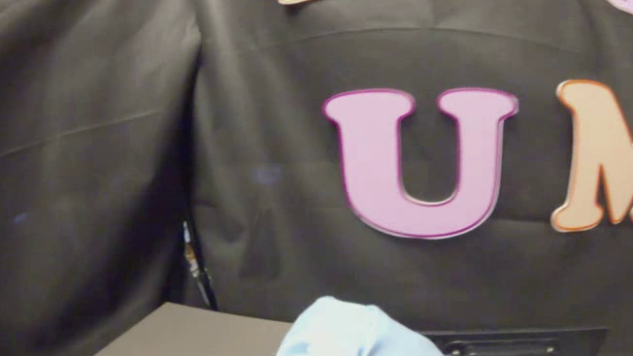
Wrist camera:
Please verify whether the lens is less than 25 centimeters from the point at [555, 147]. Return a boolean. false
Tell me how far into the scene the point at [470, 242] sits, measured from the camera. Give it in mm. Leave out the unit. 498
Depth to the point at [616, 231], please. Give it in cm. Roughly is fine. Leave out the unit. 38
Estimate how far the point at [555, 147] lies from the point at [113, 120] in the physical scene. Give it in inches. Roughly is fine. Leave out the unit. 30
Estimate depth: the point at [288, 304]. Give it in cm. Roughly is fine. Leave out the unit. 65
